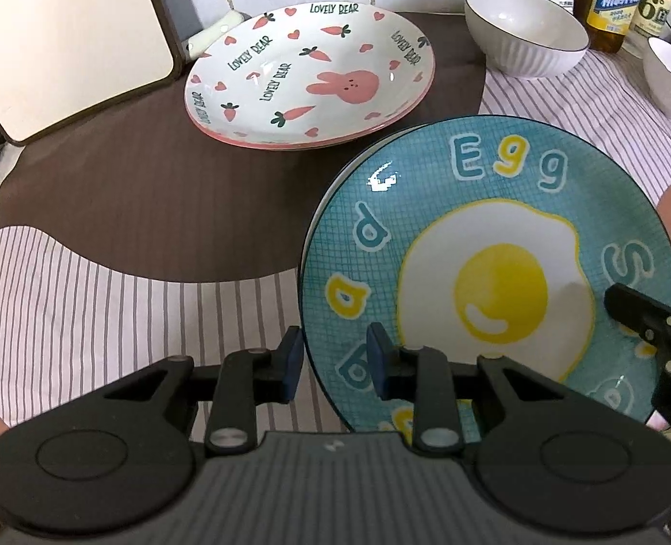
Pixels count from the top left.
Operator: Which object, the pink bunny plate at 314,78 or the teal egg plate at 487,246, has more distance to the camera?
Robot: the pink bunny plate
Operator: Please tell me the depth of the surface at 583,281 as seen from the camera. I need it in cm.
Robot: 16.8 cm
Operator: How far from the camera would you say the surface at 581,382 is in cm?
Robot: 15.2 cm
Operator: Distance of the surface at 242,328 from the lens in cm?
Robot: 21.6 cm
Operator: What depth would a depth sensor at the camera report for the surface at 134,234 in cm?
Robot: 26.0 cm
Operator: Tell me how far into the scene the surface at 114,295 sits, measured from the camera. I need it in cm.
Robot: 23.6 cm
